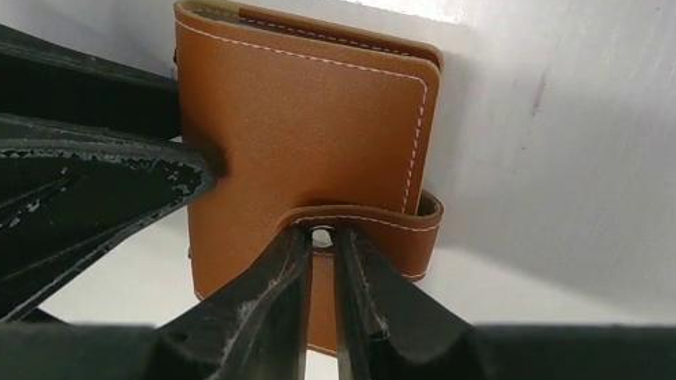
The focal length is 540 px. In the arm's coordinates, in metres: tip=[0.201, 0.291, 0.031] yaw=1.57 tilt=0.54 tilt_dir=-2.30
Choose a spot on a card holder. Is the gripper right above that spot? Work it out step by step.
Card holder: at (306, 111)
Spot straight below the gripper: (335, 221)
Gap right in the image ≈ -0.010 m
Gap up in the image ≈ 0.031 m
Image right, in the arm's axes = (cos(yaw), sin(yaw)) = (cos(1.57), sin(1.57)) = (0.001, 1.000)
Image up, in the arm's axes = (-sin(yaw), cos(yaw)) = (-1.000, 0.001)
Move = gap right * image right + gap up * image up = -0.010 * (0.001, 1.000) + 0.031 * (-1.000, 0.001) = (-0.031, -0.010) m
Goal = tip + move = (0.201, 0.291) + (-0.031, -0.010) = (0.170, 0.281) m
Length of the move = sqrt((-0.031)^2 + (-0.010)^2) = 0.033 m
Lined up (within 0.02 m)? 0.033 >= 0.02, so no
